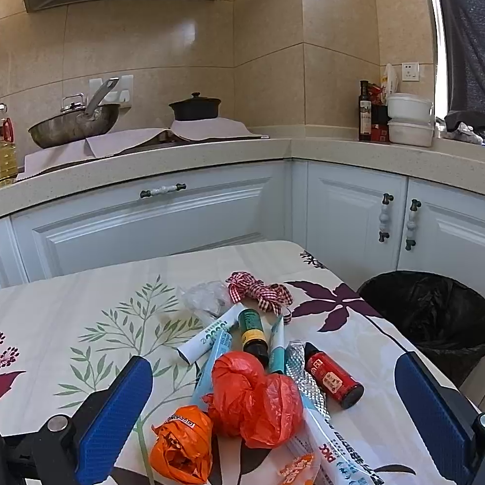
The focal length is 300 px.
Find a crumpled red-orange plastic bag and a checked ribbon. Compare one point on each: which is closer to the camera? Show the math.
Crumpled red-orange plastic bag: pixel (254, 402), depth ≈ 18.0 cm
Checked ribbon: pixel (259, 292), depth ≈ 35.2 cm
Depths: 18.0 < 35.2
Answer: crumpled red-orange plastic bag
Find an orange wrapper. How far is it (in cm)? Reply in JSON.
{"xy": [183, 446], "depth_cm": 15.3}
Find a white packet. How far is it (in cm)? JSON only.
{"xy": [347, 466], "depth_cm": 14.8}
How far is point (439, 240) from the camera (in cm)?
58.1
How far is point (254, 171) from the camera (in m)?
0.826
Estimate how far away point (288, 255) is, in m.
0.493
